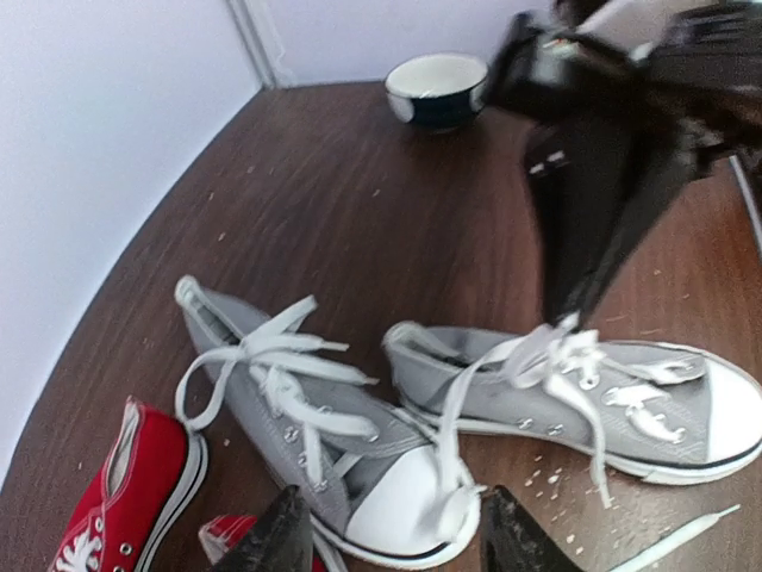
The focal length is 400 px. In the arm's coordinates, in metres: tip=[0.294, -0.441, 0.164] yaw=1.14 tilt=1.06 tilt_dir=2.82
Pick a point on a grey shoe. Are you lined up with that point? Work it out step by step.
Grey shoe: at (393, 503)
Where the gripper would land if lowered vertically: (437, 526)
Offset right in the picture ≈ -0.022 m
Offset up in the picture ≈ 0.013 m
Picture right, in the arm's axes = (cos(yaw), sin(yaw)) = (cos(1.14), sin(1.14)) = (0.418, 0.909)
Picture up, in the arm's axes = (-sin(yaw), cos(yaw)) = (-0.909, 0.418)
Move = offset right * picture right + offset up * picture up = -0.022 * (0.418, 0.909) + 0.013 * (-0.909, 0.418) = (-0.021, -0.015) m
Goal = tip + move = (0.294, -0.441) + (-0.021, -0.015) = (0.273, -0.456) m
Distance to move = sqrt((-0.021)^2 + (-0.015)^2) = 0.026 m
Lined up (within 0.02 m)? 0.026 >= 0.02, so no
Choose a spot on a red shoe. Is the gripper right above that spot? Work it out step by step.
Red shoe: at (151, 473)
Where the gripper would land if lowered vertically: (437, 526)
Offset right in the picture ≈ -0.185 m
Offset up in the picture ≈ 0.020 m
Picture right, in the arm's axes = (cos(yaw), sin(yaw)) = (cos(1.14), sin(1.14)) = (0.418, 0.909)
Picture up, in the arm's axes = (-sin(yaw), cos(yaw)) = (-0.909, 0.418)
Move = offset right * picture right + offset up * picture up = -0.185 * (0.418, 0.909) + 0.020 * (-0.909, 0.418) = (-0.096, -0.160) m
Goal = tip + move = (0.294, -0.441) + (-0.096, -0.160) = (0.198, -0.601) m
Distance to move = sqrt((-0.096)^2 + (-0.160)^2) = 0.187 m
Lined up (within 0.02 m)? 0.187 >= 0.02, so no
